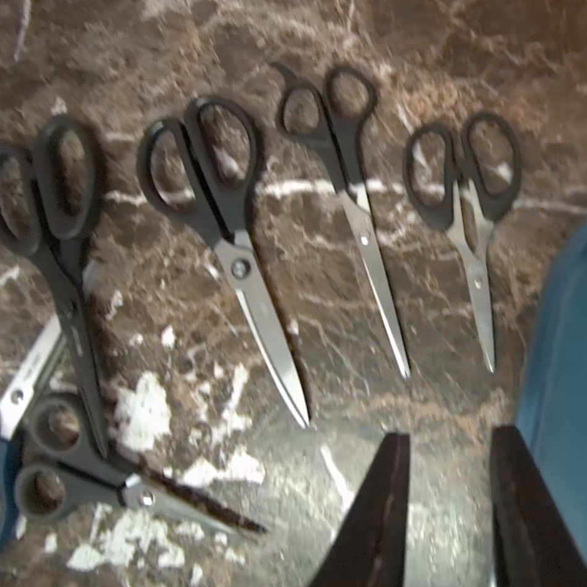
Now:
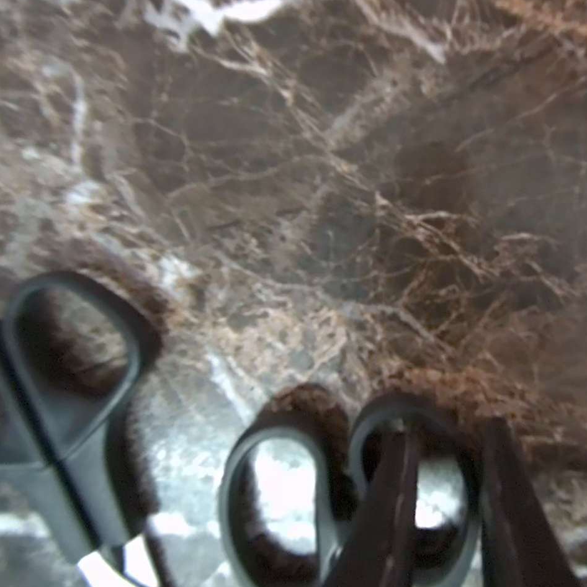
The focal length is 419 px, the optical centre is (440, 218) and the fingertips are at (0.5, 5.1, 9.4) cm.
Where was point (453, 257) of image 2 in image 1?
[505, 57]
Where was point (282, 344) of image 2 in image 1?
[429, 99]
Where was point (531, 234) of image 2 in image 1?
[541, 44]
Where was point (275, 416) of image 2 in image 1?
[426, 129]
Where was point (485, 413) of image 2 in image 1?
[522, 128]
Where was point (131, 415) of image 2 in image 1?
[363, 132]
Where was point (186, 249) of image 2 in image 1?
[390, 60]
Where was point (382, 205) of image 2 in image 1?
[474, 36]
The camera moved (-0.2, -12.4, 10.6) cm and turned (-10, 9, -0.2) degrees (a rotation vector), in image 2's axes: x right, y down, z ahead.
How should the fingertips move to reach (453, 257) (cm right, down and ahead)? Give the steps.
Match in image 1: (505, 57)
Lens distortion: small, but non-square pixels can throw off triangulation
Estimated depth ≈ 9.8 cm
Right of the camera = (x − centre x) × depth / focal length = (453 − 440) × 9.8 / 419 = 0.3 cm
Down from the camera = (y − centre y) × depth / focal length = (257 − 218) × 9.8 / 419 = 0.9 cm
Offset = (right, down, depth) − fingertips = (0.3, 0.9, 9.8) − (0.5, 5.1, 9.4) = (-0.2, -4.2, 0.4) cm
Is that point where the fingertips would close? no
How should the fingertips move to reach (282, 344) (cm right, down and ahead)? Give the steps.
Match in image 1: (429, 99)
Lens distortion: small
Corrected for the turn = (429, 99) rotated by (10, -9, 0.2) degrees = (360, 12)
Disparity in y = 12 − 344 = -332 px
Pixels from centre = 12 − 218 = -206 px
Depth = (focal length × move down − pixels from centre × move ahead) / disparity = (419 × (-12.4) − (-206) × 10.6) / (-332) = (-5195.6 − (-2183.6)) / (-332) = -3012 / (-332) = 9.1 cm
Right of the camera = (x − centre x) × depth / focal length = (282 − 440) × 9.1 / 419 = -3.4 cm
Down from the camera = (y − centre y) × depth / focal length = (344 − 218) × 9.1 / 419 = 2.7 cm
Offset = (right, down, depth) − fingertips = (-3.4, 2.7, 9.1) − (0.5, 5.1, 9.4) = (-3.9, -2.4, -0.3) cm
Is that point where the fingertips would close? no
